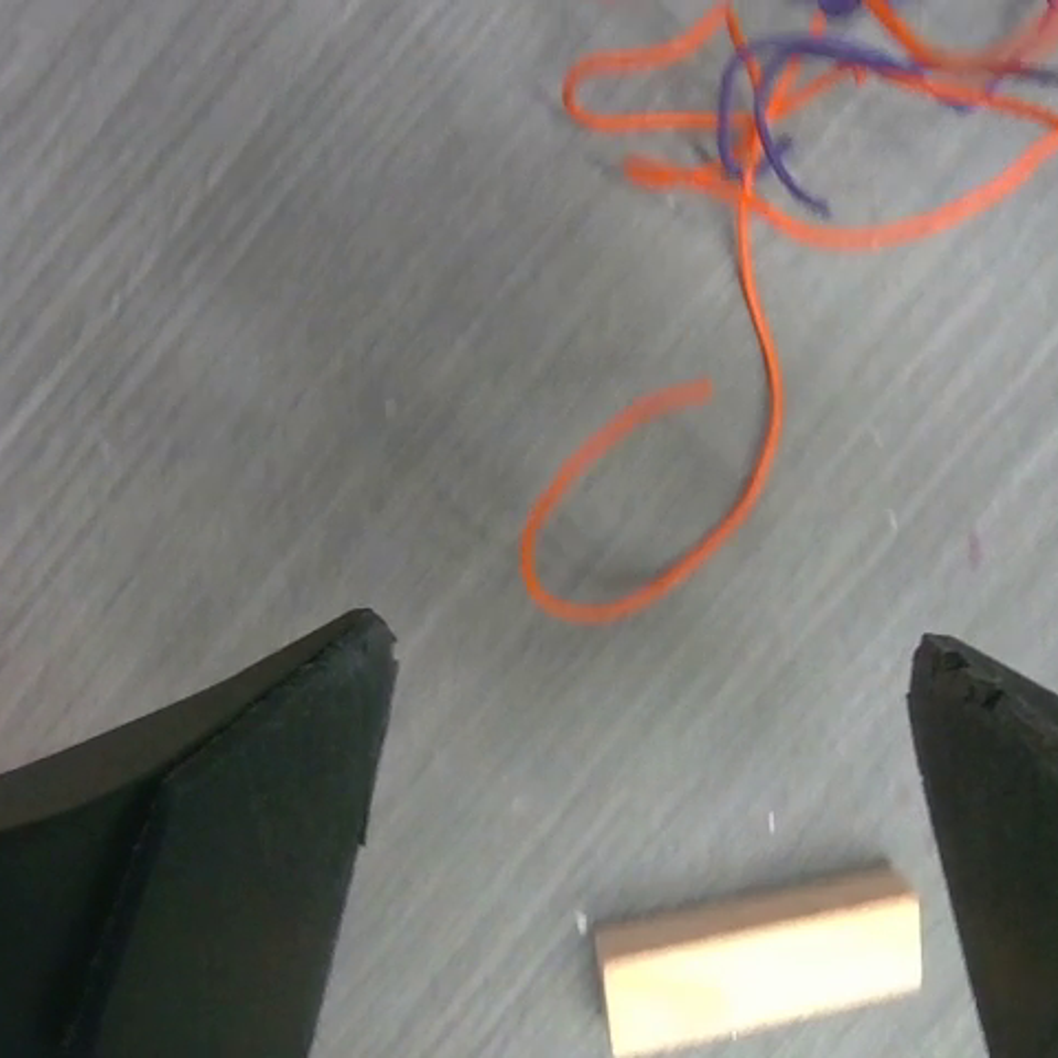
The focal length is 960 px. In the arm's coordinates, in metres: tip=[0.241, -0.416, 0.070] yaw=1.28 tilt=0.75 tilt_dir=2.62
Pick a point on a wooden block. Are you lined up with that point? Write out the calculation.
Wooden block: pixel (781, 957)
Where the gripper would land if lowered straight down: (596, 579)
Offset right in the picture ≈ 0.041 m
Offset up in the picture ≈ -0.087 m
Picture right, in the arm's axes = (cos(yaw), sin(yaw)) = (cos(1.28), sin(1.28)) = (0.287, 0.958)
Picture up, in the arm's axes = (-sin(yaw), cos(yaw)) = (-0.958, 0.287)
Move = offset right × picture right + offset up × picture up = 0.041 × (0.287, 0.958) + (-0.087) × (-0.958, 0.287) = (0.095, 0.014) m
New position = tip + move = (0.241, -0.416) + (0.095, 0.014) = (0.336, -0.402) m
Length of the move = √(0.095² + 0.014²) = 0.096 m
Lined up (within 0.02 m)? 0.096 ≥ 0.02, so no
